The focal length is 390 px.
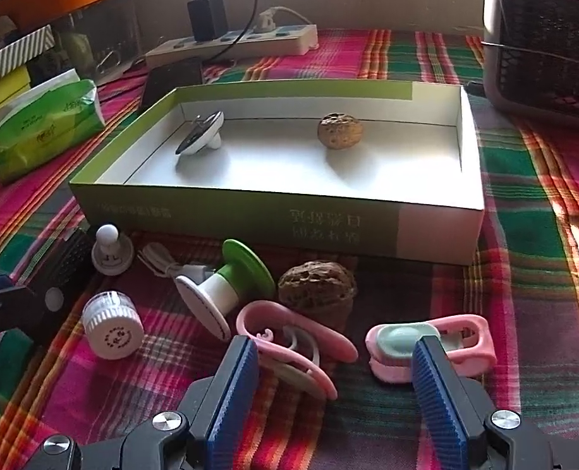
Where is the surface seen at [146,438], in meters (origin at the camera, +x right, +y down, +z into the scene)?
(-0.032, 0.043, 0.072)

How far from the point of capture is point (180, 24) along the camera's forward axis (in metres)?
0.62

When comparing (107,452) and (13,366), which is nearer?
(107,452)

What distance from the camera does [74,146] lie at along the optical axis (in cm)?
35.9

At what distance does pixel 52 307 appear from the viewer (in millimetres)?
179

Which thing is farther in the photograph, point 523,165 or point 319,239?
point 523,165

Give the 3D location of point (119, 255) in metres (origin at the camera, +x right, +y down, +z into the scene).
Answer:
(-0.094, 0.011, 0.200)

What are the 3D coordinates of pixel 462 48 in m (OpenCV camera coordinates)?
(0.223, -0.253, 0.439)

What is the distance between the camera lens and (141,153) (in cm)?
28.7

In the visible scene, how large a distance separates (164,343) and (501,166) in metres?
0.23

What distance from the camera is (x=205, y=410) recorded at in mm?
82

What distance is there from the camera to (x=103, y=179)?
25.1cm

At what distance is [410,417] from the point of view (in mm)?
126

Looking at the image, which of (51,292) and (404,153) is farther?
(404,153)

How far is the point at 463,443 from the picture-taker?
0.213 feet

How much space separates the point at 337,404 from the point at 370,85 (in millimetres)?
223

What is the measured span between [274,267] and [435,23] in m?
0.53

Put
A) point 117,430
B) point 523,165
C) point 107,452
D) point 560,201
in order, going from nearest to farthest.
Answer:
point 107,452 → point 117,430 → point 560,201 → point 523,165

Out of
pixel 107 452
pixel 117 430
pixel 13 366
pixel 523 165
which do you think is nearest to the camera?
pixel 107 452

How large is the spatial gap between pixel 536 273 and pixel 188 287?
161 mm

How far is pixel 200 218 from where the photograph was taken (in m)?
0.20

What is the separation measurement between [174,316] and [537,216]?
0.20 meters

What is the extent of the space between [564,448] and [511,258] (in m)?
0.13
